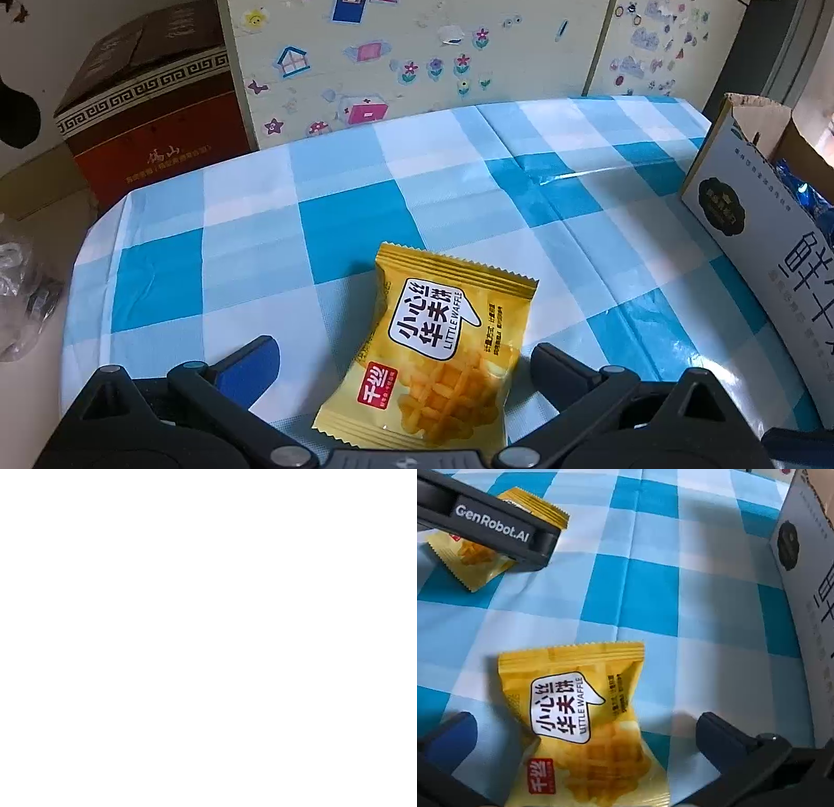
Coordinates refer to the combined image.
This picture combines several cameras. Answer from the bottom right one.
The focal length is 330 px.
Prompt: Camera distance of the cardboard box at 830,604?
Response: 0.154 meters

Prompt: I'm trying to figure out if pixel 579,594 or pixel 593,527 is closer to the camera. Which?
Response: pixel 579,594

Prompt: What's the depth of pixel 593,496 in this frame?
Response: 0.254 meters

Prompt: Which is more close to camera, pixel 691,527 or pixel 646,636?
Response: pixel 646,636

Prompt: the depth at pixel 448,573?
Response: 0.196 meters

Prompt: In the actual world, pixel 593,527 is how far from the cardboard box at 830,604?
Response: 0.164 meters

